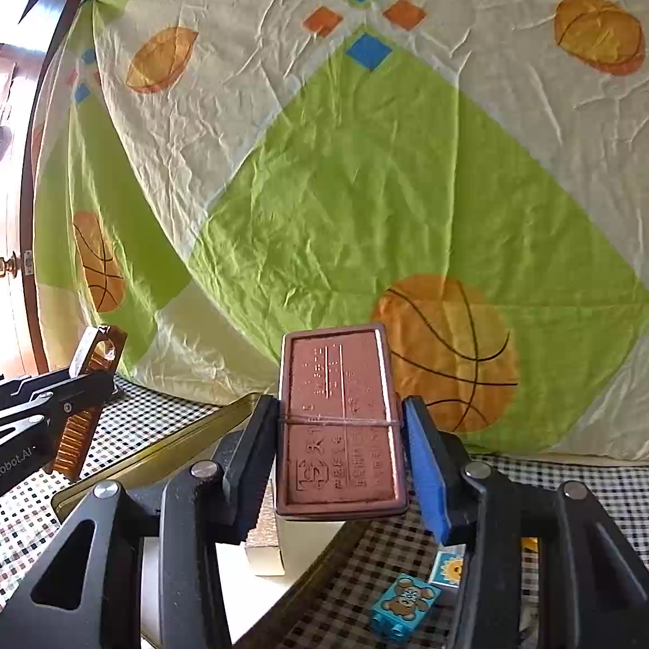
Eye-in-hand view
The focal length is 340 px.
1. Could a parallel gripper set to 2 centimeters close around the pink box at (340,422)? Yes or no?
No
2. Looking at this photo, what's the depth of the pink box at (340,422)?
About 10.9 centimeters.
